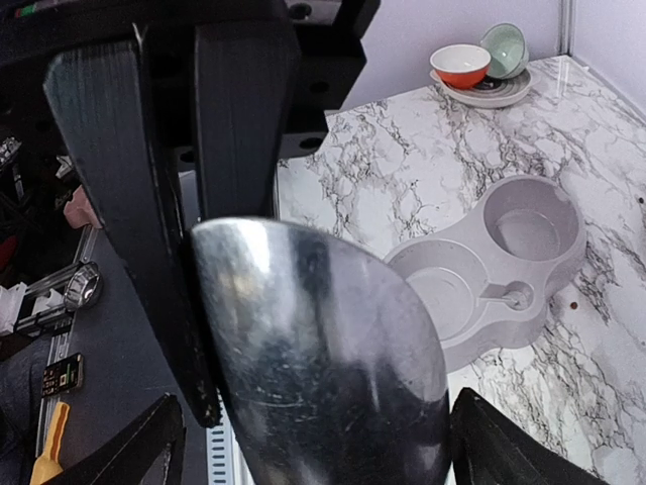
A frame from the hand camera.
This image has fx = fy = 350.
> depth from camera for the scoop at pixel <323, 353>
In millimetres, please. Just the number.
57
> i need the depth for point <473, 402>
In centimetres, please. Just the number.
8.7
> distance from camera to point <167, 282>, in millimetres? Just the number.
57
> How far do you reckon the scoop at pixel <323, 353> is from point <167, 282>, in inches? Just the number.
1.2
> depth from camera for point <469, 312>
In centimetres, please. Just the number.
36.3
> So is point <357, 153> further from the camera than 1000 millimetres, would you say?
No.
